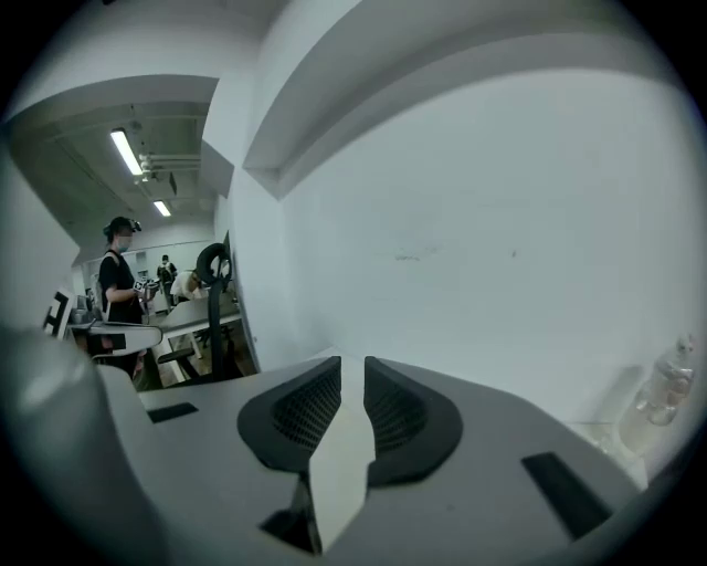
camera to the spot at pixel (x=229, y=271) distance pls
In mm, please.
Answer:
approx. 638 mm
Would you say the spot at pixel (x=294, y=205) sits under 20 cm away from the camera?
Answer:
no
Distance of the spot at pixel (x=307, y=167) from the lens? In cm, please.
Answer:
approx. 45 cm
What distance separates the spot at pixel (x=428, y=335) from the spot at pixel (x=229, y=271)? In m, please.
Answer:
approx. 0.79 m
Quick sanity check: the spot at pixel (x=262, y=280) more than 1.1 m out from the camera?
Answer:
no
